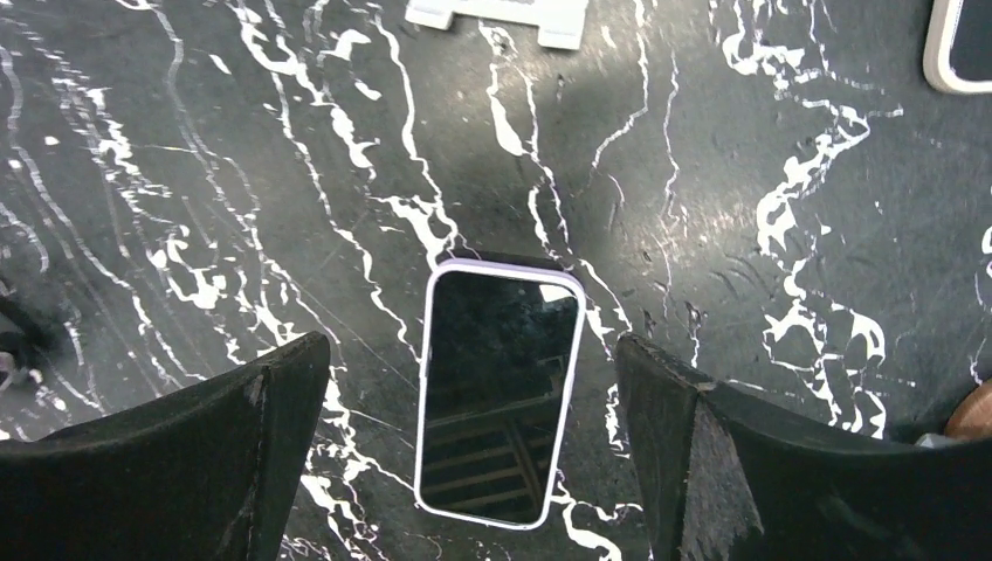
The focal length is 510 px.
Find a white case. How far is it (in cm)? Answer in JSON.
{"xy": [483, 268], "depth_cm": 23.6}
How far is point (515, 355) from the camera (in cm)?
24.8
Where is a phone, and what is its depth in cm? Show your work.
Position in the image: (504, 312)
Edge pixels: (420, 385), (569, 399)
Size in pixels = √((569 − 420)² + (399 − 385)²) = 150 px
Real size ≈ 7.6 cm
Depth = focal length × real size / size in pixels = 510 × 7.6 / 150 = 25.8 cm
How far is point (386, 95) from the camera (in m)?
0.225
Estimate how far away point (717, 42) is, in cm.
20.4
